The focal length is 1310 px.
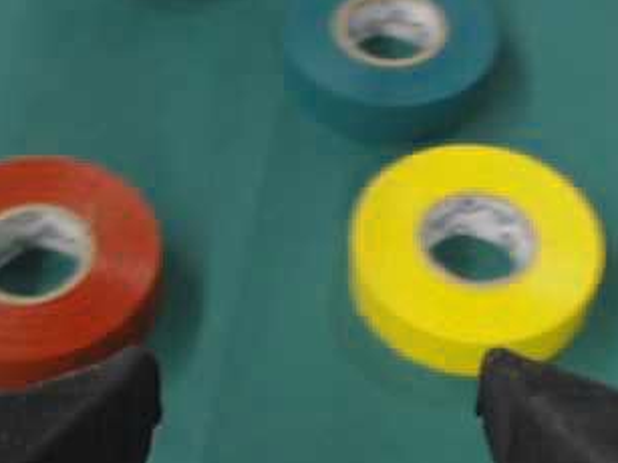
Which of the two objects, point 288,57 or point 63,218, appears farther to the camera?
point 288,57

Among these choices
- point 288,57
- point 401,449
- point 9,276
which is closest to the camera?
point 401,449

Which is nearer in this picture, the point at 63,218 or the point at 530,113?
the point at 63,218

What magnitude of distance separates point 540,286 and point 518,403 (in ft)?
0.816

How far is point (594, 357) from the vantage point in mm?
384

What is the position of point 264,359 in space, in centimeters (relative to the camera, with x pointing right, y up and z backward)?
(-1.3, -3.7, -38.2)

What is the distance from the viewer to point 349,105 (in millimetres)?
424

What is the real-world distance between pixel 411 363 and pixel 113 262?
3.60 inches

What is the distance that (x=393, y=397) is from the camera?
1.228 ft

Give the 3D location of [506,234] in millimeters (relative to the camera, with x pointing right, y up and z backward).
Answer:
(61, -1, -403)

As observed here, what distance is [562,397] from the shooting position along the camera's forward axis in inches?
4.95

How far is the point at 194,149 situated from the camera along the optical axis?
434 mm

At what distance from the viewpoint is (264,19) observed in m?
0.473

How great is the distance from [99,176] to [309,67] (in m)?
0.079

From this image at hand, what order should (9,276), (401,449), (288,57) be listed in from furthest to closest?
(288,57)
(9,276)
(401,449)

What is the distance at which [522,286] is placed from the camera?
1.232ft

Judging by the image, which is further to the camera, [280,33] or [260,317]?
[280,33]

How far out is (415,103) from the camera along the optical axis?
0.421 metres

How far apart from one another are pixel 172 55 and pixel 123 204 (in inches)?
3.38

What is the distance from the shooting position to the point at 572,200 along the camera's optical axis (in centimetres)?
39.6

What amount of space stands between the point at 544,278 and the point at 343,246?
0.066 metres

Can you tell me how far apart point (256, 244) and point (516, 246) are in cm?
8.0

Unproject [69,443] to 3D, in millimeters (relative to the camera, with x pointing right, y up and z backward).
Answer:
(-22, -19, -120)
